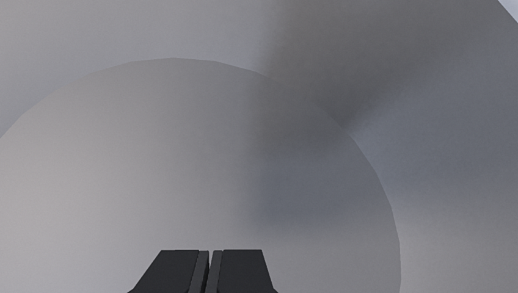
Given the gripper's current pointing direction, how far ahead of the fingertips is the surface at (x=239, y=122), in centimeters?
~3.7 centimeters
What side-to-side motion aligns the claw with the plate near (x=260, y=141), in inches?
0.5 inches right
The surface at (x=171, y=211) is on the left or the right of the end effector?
Left
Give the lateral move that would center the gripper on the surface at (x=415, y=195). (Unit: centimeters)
5.8 centimeters right
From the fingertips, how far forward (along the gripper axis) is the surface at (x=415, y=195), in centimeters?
~3.5 centimeters
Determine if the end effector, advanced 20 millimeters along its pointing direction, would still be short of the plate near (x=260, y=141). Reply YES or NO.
YES
